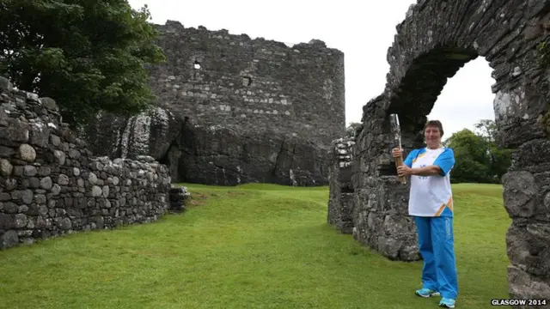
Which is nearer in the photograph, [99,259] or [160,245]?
[99,259]

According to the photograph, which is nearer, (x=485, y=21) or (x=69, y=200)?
(x=485, y=21)

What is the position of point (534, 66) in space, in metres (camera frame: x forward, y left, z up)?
(3.54, -2.30, 0.78)

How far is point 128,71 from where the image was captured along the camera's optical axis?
476 inches

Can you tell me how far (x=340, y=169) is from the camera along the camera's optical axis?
10234 mm

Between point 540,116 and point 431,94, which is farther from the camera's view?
point 431,94

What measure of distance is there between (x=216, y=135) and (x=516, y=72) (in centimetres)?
1805

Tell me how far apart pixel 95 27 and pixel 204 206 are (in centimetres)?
651

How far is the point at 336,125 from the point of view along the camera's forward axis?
26547 mm

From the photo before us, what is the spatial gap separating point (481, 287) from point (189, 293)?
11.3ft

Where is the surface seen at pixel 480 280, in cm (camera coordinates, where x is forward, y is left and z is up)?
(522, -268, -164)

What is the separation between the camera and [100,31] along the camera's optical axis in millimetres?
11492

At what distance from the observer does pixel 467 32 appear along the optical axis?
4391 millimetres

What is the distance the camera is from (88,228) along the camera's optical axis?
27.9 feet

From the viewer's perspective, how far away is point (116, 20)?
1112cm

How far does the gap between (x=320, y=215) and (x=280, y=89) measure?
1286 centimetres

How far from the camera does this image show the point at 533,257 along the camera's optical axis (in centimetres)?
356

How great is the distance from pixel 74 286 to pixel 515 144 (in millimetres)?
4845

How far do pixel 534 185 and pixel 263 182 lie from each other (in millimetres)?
18193

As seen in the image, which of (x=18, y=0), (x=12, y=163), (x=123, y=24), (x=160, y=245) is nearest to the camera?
(x=12, y=163)

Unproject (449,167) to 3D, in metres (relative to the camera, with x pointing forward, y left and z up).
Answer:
(4.39, -1.92, -0.15)

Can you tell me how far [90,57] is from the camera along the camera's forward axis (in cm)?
1094

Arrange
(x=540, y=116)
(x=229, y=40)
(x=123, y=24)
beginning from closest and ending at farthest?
1. (x=540, y=116)
2. (x=123, y=24)
3. (x=229, y=40)
